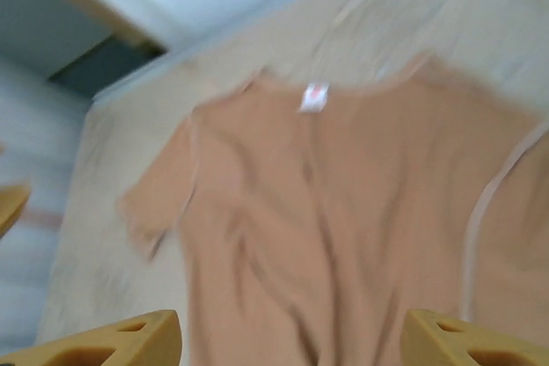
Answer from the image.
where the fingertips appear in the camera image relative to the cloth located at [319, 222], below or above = below
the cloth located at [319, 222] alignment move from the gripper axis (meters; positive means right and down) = 0.03, 0.11
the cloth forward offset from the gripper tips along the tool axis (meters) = 0.24
